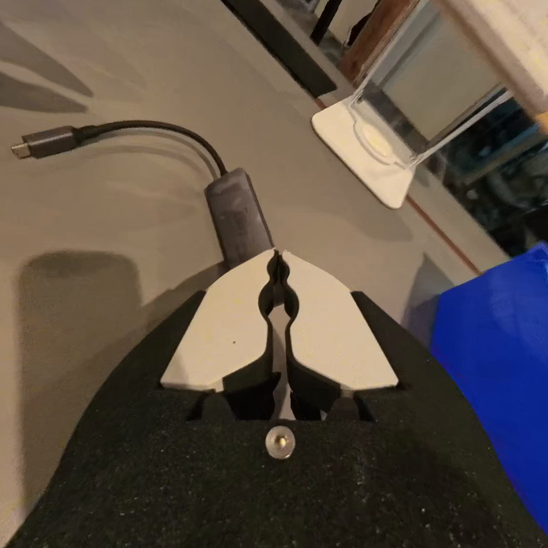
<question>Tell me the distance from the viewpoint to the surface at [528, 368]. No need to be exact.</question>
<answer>15 centimetres.</answer>
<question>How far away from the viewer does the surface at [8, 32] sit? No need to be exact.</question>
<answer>16 centimetres.</answer>
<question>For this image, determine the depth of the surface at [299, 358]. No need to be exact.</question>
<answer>7 centimetres.</answer>
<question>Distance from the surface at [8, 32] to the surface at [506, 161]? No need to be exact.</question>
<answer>356 centimetres.</answer>
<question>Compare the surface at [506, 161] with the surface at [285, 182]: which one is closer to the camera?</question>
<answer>The surface at [285, 182].</answer>
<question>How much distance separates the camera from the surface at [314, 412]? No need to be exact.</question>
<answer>16 centimetres.</answer>
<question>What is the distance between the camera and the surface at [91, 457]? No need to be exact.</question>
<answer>5 centimetres.</answer>
